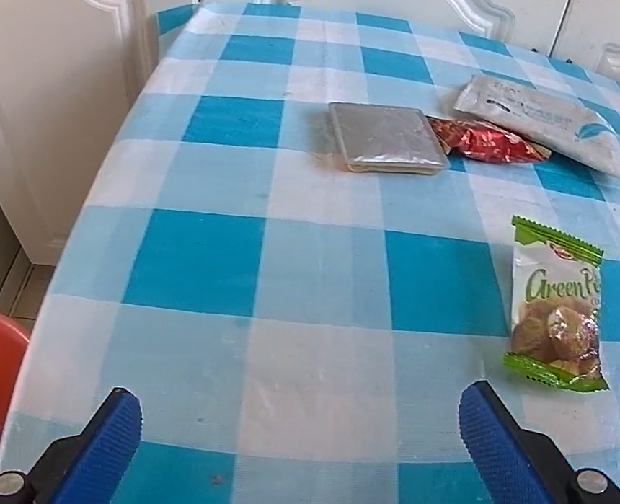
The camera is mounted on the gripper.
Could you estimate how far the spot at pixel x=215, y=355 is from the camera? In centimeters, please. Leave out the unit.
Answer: 16.3
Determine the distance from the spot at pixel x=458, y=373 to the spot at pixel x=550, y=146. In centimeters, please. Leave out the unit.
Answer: 19.4
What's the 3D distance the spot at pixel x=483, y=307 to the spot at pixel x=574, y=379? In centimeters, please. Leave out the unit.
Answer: 5.5
